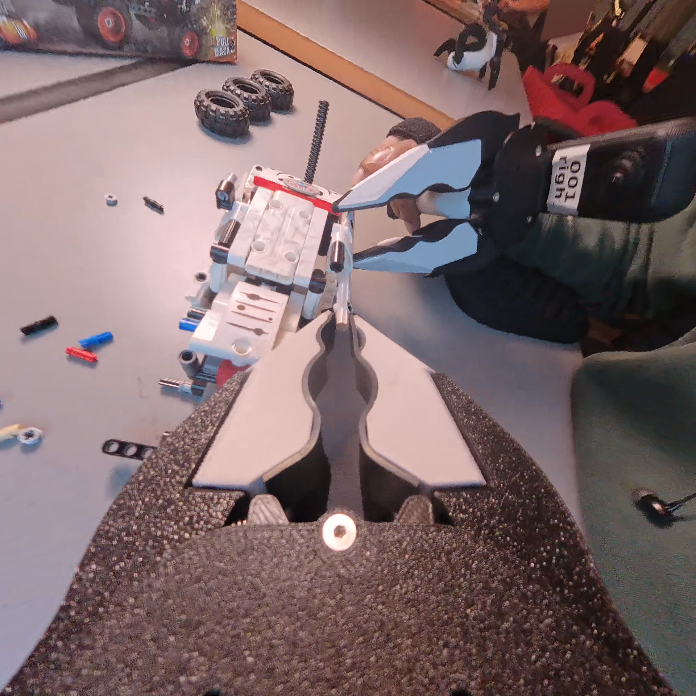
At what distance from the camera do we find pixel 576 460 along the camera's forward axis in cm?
25.0

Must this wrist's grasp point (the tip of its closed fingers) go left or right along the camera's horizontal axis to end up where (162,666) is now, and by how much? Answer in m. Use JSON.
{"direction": "left", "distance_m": 0.024}

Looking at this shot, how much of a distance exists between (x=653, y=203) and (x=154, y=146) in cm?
38.7

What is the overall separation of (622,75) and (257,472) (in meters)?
5.221

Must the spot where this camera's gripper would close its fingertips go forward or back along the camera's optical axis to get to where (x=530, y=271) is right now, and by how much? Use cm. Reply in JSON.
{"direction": "forward", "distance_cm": 18.3}

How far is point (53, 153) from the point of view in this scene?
0.239m

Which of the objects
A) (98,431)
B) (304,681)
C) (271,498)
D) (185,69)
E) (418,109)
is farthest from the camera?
(418,109)

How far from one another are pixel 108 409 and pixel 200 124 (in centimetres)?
32.8

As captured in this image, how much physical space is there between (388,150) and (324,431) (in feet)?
0.615

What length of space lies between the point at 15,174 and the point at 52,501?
24.3 cm

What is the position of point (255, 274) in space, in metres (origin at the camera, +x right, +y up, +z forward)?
(-0.045, 0.035, 0.140)

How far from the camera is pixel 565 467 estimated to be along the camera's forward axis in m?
0.242

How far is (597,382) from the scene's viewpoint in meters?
0.275

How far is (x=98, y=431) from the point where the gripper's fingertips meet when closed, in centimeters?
14.4

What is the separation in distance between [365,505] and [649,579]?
0.181m

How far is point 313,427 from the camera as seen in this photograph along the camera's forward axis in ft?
0.252

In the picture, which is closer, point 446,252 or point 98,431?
point 98,431

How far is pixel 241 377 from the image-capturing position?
9.4cm

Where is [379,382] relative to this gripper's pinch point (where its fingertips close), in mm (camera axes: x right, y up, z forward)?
(10, -26, -60)

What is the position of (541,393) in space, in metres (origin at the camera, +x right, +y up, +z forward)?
(0.184, -0.044, 0.278)

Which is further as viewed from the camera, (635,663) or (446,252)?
(446,252)

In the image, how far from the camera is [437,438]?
2.93 inches

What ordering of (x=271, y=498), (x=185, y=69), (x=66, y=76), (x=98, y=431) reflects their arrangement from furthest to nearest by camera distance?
(x=185, y=69)
(x=66, y=76)
(x=98, y=431)
(x=271, y=498)

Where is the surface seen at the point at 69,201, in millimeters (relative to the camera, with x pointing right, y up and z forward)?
(-210, 110, 220)

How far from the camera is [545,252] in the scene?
30.1 centimetres

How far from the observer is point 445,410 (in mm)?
83

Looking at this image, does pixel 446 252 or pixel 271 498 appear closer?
pixel 271 498
